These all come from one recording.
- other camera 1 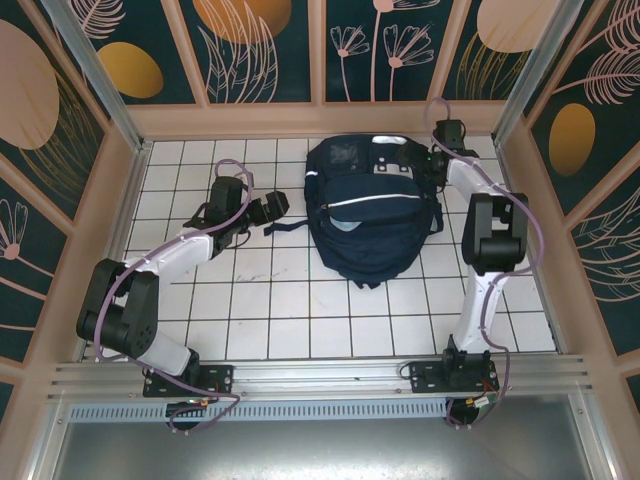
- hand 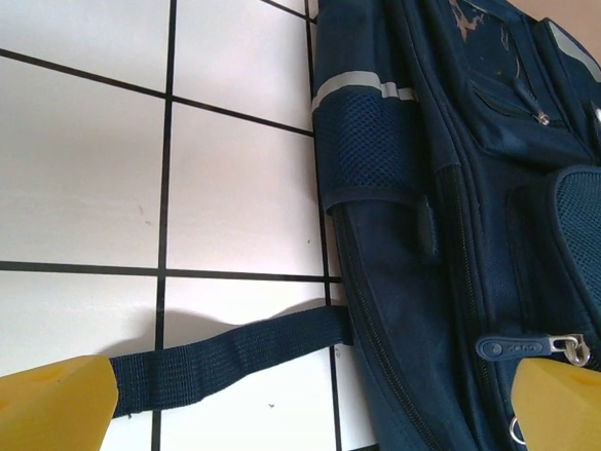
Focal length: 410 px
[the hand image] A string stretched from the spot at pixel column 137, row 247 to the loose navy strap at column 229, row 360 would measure 7.2 centimeters.
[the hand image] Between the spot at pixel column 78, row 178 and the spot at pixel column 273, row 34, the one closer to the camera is the spot at pixel column 78, row 178.
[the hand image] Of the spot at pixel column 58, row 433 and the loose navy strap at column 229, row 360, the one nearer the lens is the spot at pixel column 58, row 433.
